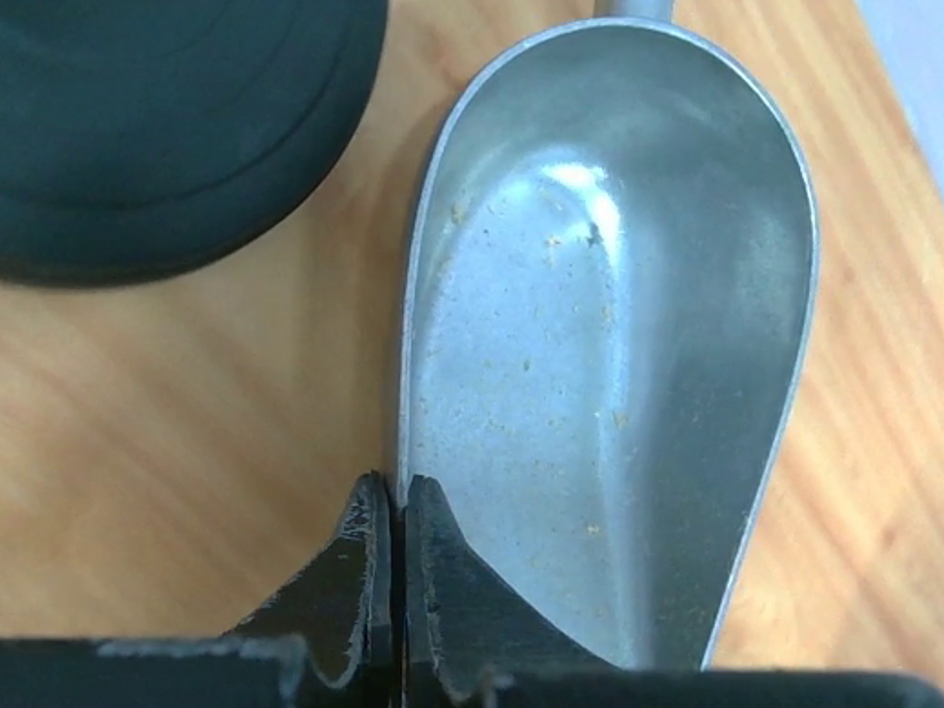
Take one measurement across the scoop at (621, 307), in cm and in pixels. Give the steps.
Physical size: about 7.7 cm
Edge pixels: (410, 256), (802, 351)
Size in pixels = sqrt((802 - 410)^2 + (351 - 256)^2) = 403 px
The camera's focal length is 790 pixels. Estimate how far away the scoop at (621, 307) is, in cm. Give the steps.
Depth = focal length * physical size / size in pixels = 790 * 7.7 / 403 = 15.1 cm
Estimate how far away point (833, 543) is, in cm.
24.3
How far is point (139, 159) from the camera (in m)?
0.117
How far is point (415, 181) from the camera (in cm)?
14.3
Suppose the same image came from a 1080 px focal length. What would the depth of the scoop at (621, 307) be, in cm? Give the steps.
Depth = focal length * physical size / size in pixels = 1080 * 7.7 / 403 = 20.6 cm
